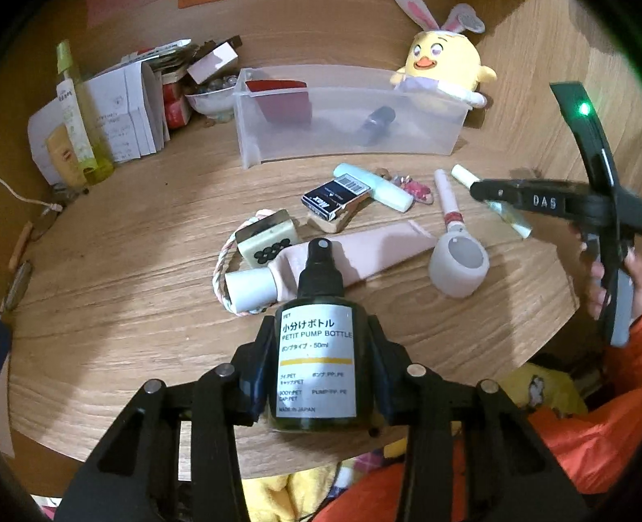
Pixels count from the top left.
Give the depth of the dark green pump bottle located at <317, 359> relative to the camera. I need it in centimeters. Close to 8.2 cm.
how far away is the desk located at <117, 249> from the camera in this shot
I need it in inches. 6.3 in from the camera.
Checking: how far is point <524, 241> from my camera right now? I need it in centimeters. Maybe 18.3 cm.
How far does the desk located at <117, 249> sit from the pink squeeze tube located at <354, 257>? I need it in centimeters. About 19.2 cm apart.
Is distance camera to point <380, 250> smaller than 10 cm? No.
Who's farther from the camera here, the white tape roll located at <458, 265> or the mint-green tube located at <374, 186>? the mint-green tube
